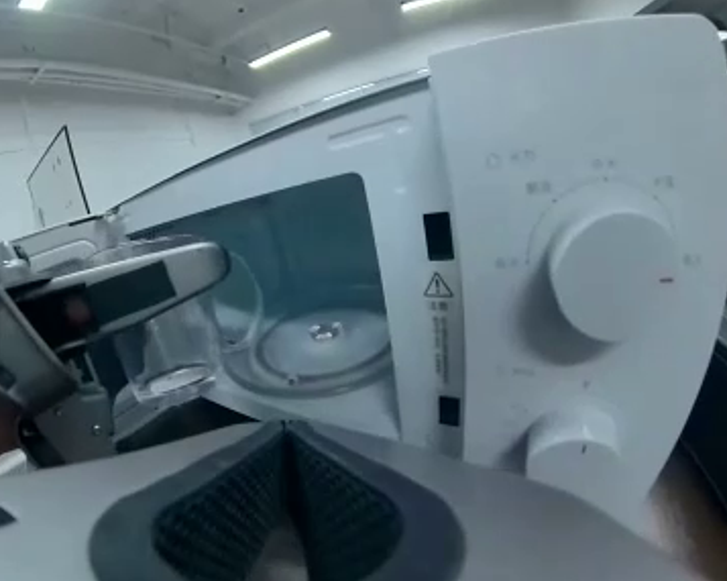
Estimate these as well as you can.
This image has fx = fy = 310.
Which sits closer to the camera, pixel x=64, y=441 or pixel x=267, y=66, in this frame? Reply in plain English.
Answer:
Pixel x=64, y=441, it seems.
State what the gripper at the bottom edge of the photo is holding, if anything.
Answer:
Nothing that can be seen.
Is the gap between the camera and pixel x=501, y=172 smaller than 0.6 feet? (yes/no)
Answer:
yes
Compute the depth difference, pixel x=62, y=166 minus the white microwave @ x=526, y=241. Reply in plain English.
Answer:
Looks like 3.7 feet.
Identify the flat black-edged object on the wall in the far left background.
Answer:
It looks like a whiteboard or panel with a thin black frame.
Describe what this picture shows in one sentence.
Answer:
A wrist or gripper camera looks at an open white microwave with two knobs and a glass turntable, while another robotic gripper is at the left beside a clear cup.
